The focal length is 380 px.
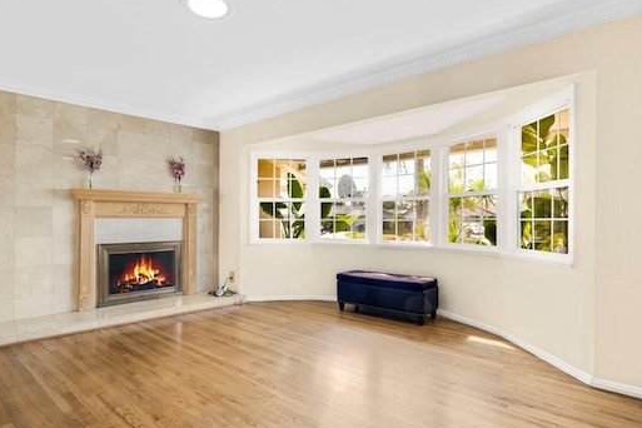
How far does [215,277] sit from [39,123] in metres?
3.01

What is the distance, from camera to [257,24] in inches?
115

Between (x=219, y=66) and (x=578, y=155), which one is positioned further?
(x=219, y=66)

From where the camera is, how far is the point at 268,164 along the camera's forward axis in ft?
18.8

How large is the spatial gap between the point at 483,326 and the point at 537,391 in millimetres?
1533

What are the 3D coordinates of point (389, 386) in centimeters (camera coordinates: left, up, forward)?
(-50, -127, 279)

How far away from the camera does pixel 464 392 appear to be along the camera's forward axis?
2708 mm

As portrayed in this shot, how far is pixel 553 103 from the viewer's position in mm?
3327

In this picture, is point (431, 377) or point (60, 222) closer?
point (431, 377)

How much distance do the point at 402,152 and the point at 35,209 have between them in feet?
14.9

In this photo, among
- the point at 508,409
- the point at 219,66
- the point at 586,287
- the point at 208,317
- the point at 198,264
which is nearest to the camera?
the point at 508,409

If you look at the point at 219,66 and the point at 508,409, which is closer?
the point at 508,409

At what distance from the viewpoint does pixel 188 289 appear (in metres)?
5.38

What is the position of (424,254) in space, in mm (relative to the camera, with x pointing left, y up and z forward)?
(-1346, -534, 4994)

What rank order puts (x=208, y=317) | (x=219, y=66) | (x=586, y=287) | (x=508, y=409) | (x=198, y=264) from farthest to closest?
(x=198, y=264) > (x=208, y=317) > (x=219, y=66) > (x=586, y=287) > (x=508, y=409)

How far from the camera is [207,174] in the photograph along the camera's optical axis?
224 inches

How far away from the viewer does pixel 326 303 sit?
548 cm

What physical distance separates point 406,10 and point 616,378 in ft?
9.85

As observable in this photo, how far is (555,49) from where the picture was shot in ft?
9.77

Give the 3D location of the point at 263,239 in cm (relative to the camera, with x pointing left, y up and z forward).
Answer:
(88, -39, 565)

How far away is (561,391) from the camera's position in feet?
9.04

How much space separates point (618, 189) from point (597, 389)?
1.43 metres

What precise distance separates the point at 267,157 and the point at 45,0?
133 inches
